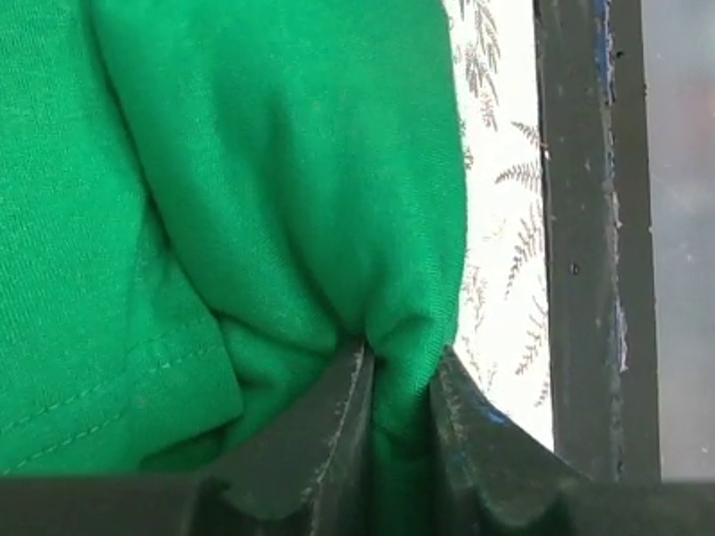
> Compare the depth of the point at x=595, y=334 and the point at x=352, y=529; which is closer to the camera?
That's the point at x=352, y=529.
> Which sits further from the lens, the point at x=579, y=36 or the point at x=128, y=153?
That's the point at x=579, y=36.
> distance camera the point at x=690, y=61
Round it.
0.46 m.
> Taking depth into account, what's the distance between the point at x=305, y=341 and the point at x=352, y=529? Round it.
Somewhere around 0.05 m.
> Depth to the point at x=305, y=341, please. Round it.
0.14 m, roughly.
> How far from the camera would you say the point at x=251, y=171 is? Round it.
About 0.13 m.
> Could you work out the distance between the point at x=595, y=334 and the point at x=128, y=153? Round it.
Roughly 0.24 m in a straight line.
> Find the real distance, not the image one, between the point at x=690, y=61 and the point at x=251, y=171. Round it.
Close to 0.43 m.
